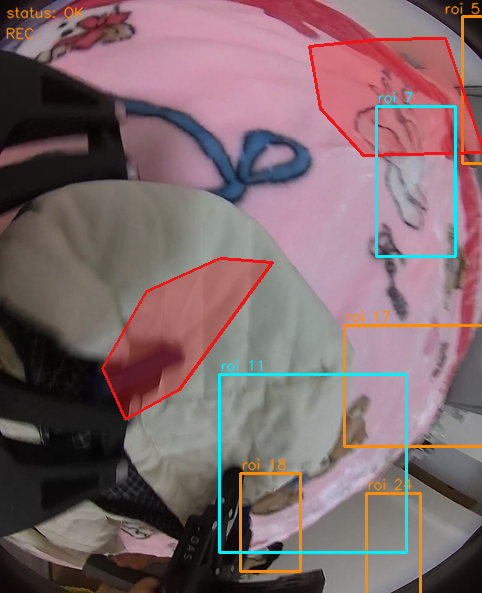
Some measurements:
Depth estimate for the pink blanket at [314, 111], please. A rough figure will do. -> approx. 15 centimeters
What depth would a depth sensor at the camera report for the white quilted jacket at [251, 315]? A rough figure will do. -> approx. 12 centimeters
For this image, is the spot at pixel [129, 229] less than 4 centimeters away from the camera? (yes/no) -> no
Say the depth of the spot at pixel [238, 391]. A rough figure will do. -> approx. 14 centimeters
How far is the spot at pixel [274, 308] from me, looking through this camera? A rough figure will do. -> approx. 12 centimeters
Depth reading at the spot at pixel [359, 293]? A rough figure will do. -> approx. 21 centimeters
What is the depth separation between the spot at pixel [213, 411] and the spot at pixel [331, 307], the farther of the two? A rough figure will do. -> approx. 5 centimeters
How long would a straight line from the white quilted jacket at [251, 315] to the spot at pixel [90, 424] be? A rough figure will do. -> approx. 9 centimeters
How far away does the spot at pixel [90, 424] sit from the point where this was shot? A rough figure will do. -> approx. 5 centimeters
